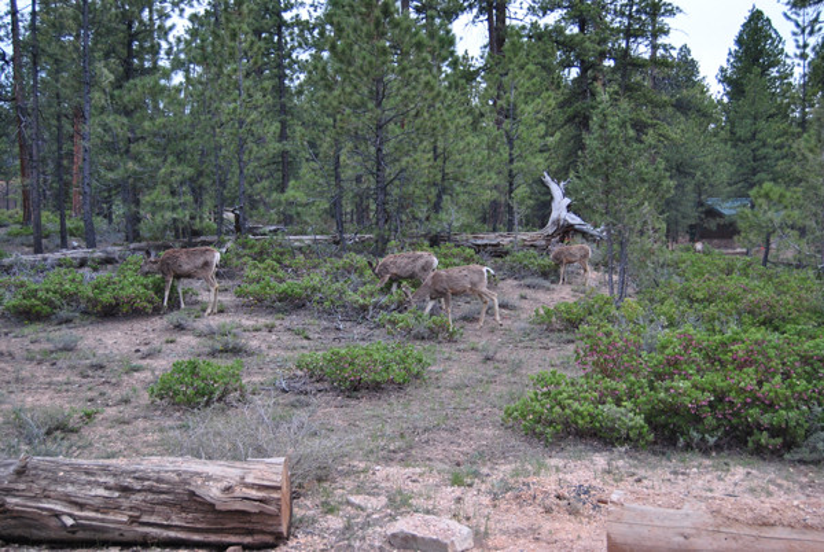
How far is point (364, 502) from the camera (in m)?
4.855
